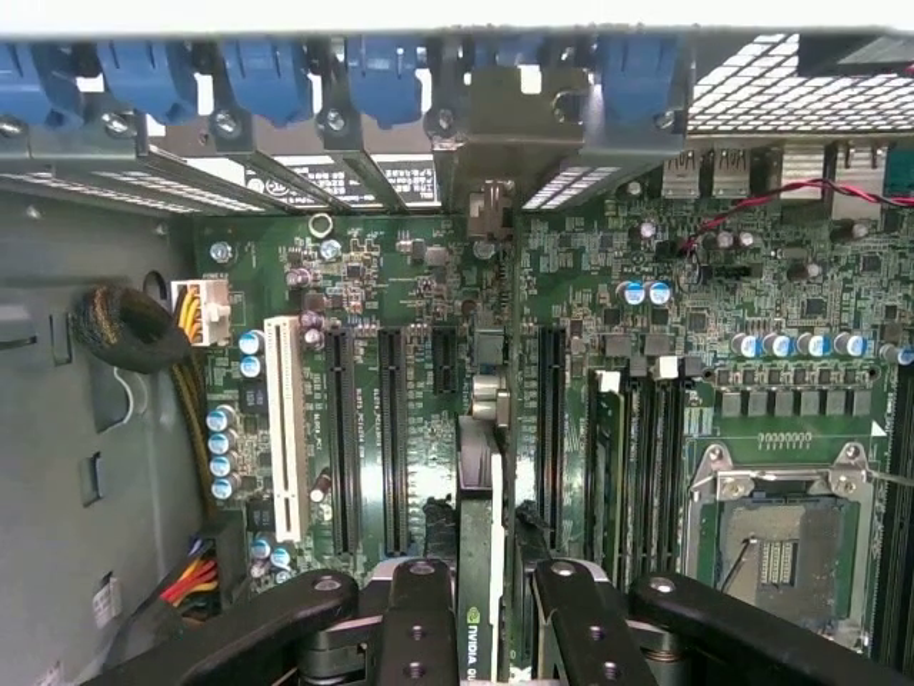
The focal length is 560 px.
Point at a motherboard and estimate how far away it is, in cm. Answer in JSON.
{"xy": [581, 389], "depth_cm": 22.2}
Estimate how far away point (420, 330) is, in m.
0.22
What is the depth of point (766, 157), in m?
0.19
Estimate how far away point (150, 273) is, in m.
0.20
